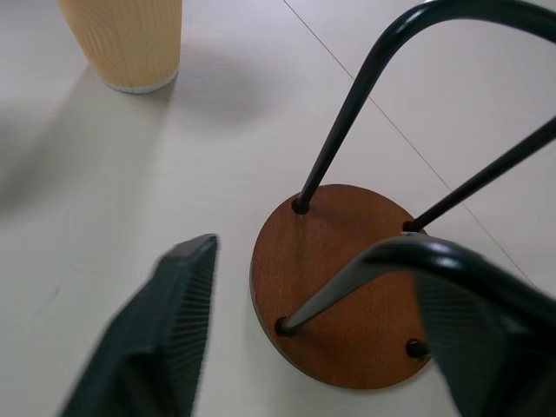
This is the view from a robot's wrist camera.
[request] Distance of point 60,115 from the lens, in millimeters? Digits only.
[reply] 198
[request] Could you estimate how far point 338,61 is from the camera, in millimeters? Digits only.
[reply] 260
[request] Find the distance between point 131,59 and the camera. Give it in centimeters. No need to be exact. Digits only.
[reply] 19
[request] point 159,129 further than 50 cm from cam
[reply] no
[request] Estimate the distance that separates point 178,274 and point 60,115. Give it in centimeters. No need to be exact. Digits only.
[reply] 18
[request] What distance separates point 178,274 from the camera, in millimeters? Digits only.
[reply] 73
